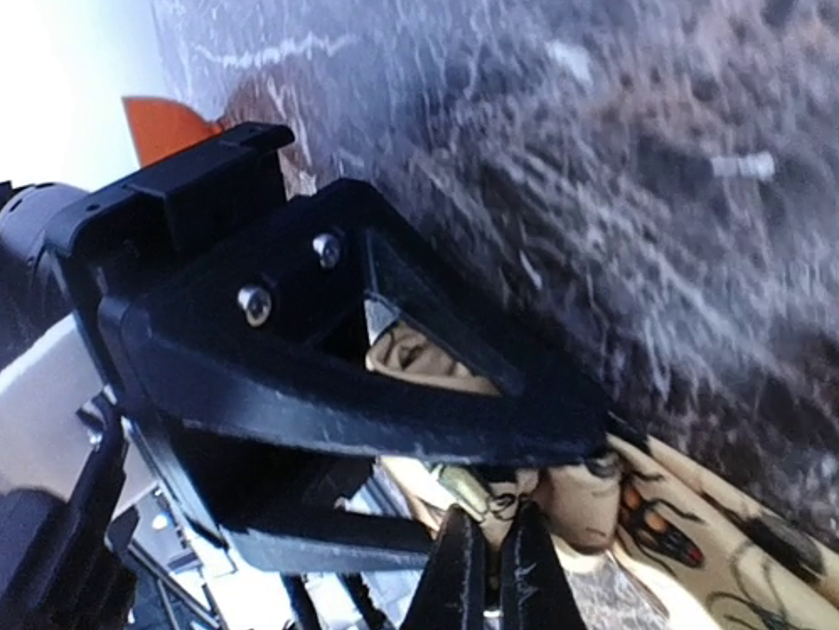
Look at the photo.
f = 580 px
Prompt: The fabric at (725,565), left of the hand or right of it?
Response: right

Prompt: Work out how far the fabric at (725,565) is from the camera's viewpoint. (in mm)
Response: 72

